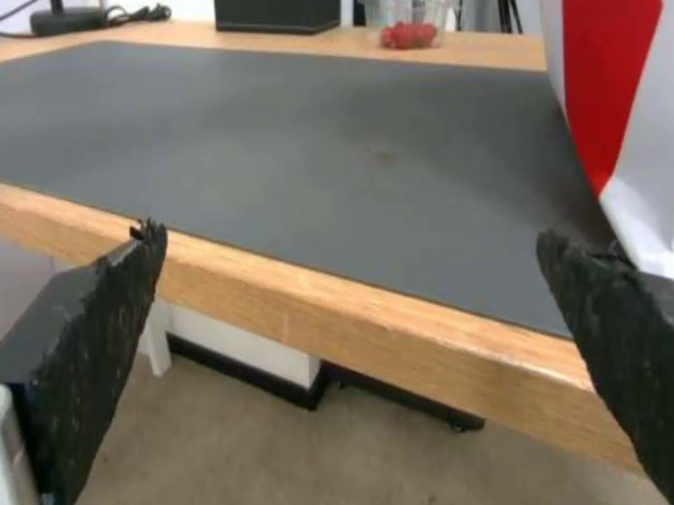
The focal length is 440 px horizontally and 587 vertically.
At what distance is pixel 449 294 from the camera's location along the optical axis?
0.197m

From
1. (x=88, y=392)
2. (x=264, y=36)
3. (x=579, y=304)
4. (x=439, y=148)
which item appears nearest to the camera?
(x=88, y=392)

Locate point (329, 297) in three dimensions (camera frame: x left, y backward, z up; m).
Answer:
(0.004, -0.199, -0.015)

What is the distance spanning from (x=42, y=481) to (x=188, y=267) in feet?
0.513

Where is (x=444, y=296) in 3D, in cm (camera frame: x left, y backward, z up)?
(-4.6, -19.5, -1.5)

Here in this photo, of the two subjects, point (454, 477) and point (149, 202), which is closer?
point (149, 202)

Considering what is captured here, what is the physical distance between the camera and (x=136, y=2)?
3.308ft

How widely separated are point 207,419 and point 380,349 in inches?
44.10

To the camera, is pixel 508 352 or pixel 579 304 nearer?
pixel 579 304

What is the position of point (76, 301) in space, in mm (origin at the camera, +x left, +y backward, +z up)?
(52, -86, -8)

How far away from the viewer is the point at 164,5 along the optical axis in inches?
36.83

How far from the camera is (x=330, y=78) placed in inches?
19.46

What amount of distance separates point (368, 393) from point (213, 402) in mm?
441

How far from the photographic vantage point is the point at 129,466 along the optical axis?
1081mm

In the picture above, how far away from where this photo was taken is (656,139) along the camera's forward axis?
0.599 ft

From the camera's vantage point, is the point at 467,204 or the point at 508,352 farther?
the point at 467,204

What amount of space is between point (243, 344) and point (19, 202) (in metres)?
1.027

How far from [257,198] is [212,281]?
6.0 cm

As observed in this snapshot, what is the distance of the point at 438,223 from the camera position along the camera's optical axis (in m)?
0.244

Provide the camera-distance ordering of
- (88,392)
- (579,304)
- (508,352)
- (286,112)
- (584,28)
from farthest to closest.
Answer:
(286,112) → (584,28) → (508,352) → (579,304) → (88,392)

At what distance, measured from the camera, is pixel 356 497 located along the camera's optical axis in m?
1.038

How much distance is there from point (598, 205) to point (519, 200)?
0.135ft

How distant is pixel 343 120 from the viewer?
1.234ft
